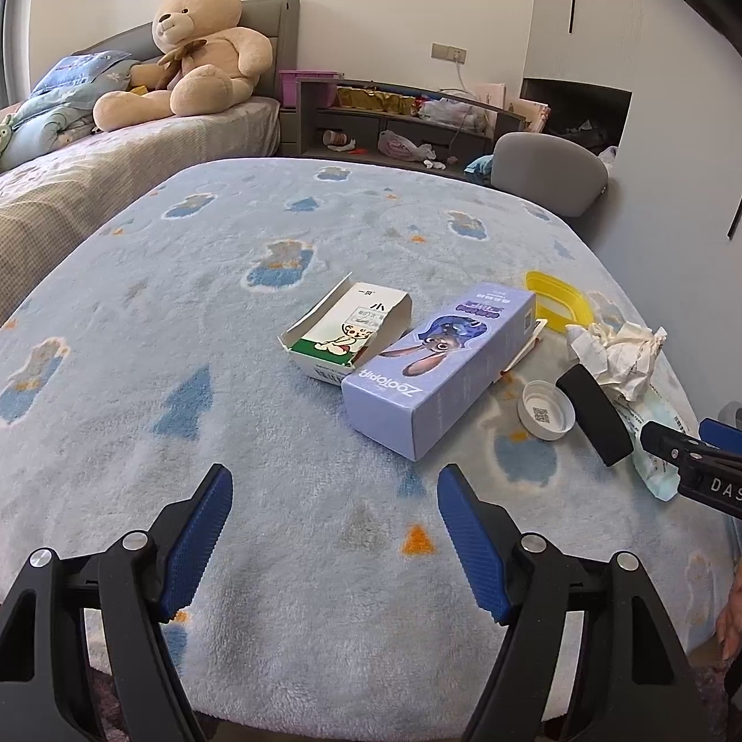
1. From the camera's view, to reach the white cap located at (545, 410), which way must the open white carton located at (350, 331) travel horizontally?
Right
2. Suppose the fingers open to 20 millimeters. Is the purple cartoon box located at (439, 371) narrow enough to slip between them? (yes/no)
No
